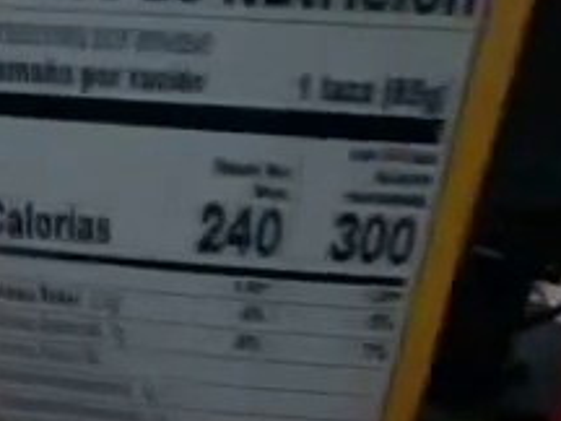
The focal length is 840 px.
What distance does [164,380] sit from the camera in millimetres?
85

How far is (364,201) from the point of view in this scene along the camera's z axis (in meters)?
0.08

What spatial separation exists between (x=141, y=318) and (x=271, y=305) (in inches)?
0.50

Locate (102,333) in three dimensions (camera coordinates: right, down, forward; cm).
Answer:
(-1.8, 1.2, 8.2)

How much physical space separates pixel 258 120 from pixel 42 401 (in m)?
0.04

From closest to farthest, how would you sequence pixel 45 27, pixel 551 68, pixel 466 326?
pixel 45 27 < pixel 551 68 < pixel 466 326

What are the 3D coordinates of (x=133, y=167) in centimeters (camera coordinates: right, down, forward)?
(-1.3, -0.4, 7.6)

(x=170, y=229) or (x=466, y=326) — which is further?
(x=466, y=326)

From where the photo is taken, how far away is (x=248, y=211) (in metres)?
0.08

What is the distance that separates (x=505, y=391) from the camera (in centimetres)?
50.8

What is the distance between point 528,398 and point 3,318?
0.46m

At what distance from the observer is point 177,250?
80 mm

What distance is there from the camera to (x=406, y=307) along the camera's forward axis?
84mm

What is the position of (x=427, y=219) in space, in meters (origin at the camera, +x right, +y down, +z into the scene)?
(0.013, 0.001, 0.081)

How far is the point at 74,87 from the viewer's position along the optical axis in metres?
0.07

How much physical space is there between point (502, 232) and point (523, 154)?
0.04m

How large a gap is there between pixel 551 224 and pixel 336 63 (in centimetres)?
39.3

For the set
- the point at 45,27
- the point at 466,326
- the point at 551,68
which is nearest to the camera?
the point at 45,27

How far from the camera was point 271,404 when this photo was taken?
8.8 centimetres

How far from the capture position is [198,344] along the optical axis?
8.4cm

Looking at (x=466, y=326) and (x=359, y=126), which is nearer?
(x=359, y=126)

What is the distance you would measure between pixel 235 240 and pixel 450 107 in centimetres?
2.1
